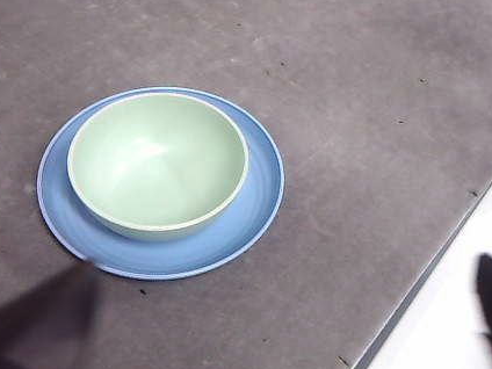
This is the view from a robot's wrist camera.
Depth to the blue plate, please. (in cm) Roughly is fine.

46

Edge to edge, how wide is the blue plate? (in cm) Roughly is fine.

21

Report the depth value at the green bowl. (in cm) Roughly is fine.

48

